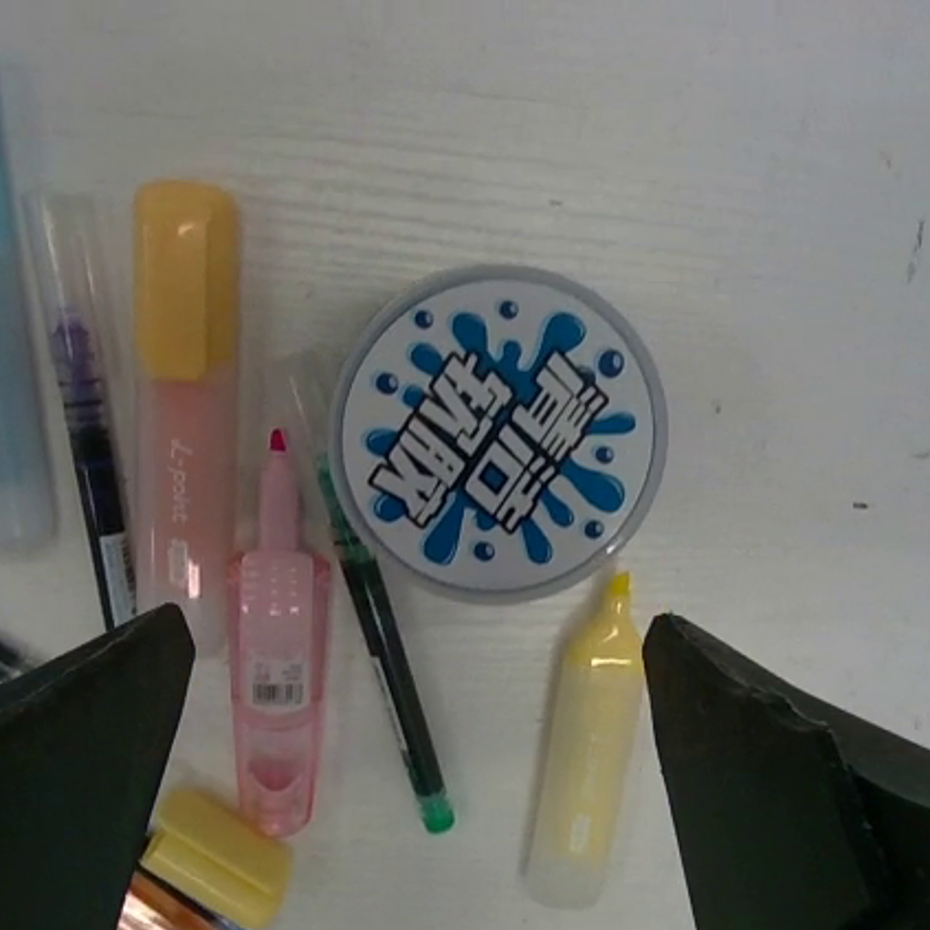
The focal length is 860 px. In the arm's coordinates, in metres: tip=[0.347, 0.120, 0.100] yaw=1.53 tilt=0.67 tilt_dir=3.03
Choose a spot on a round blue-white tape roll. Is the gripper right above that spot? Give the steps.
Round blue-white tape roll: at (497, 445)
Going straight down, the gripper lands at: (414, 604)
Gap right in the picture: about 0.016 m
Gap up in the picture: about 0.032 m
Picture right, in the arm's axes = (cos(yaw), sin(yaw)) = (cos(1.53), sin(1.53)) = (0.041, 0.999)
Picture up, in the arm's axes = (-sin(yaw), cos(yaw)) = (-0.999, 0.041)
Move = gap right * picture right + gap up * picture up = 0.016 * (0.041, 0.999) + 0.032 * (-0.999, 0.041) = (-0.031, 0.017) m
Goal = tip + move = (0.347, 0.120) + (-0.031, 0.017) = (0.316, 0.137) m
Distance to move = sqrt((-0.031)^2 + 0.017^2) = 0.035 m
Lined up (within 0.02 m)? 0.035 >= 0.02, so no
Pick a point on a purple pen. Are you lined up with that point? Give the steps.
Purple pen: at (62, 218)
Going straight down, the gripper lands at: (414, 604)
Gap right in the picture: about -0.084 m
Gap up in the picture: about 0.080 m
Picture right, in the arm's axes = (cos(yaw), sin(yaw)) = (cos(1.53), sin(1.53)) = (0.041, 0.999)
Picture up, in the arm's axes = (-sin(yaw), cos(yaw)) = (-0.999, 0.041)
Move = gap right * picture right + gap up * picture up = -0.084 * (0.041, 0.999) + 0.080 * (-0.999, 0.041) = (-0.083, -0.081) m
Goal = tip + move = (0.347, 0.120) + (-0.083, -0.081) = (0.264, 0.039) m
Distance to move = sqrt((-0.083)^2 + (-0.081)^2) = 0.116 m
Lined up (within 0.02 m)? 0.116 >= 0.02, so no
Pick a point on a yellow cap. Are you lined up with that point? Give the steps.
Yellow cap: at (183, 220)
Going straight down, the gripper lands at: (414, 604)
Gap right in the picture: about -0.052 m
Gap up in the picture: about 0.078 m
Picture right, in the arm's axes = (cos(yaw), sin(yaw)) = (cos(1.53), sin(1.53)) = (0.041, 0.999)
Picture up, in the arm's axes = (-sin(yaw), cos(yaw)) = (-0.999, 0.041)
Move = gap right * picture right + gap up * picture up = -0.052 * (0.041, 0.999) + 0.078 * (-0.999, 0.041) = (-0.080, -0.049) m
Goal = tip + move = (0.347, 0.120) + (-0.080, -0.049) = (0.267, 0.071) m
Distance to move = sqrt((-0.080)^2 + (-0.049)^2) = 0.094 m
Lined up (within 0.02 m)? 0.094 >= 0.02, so no
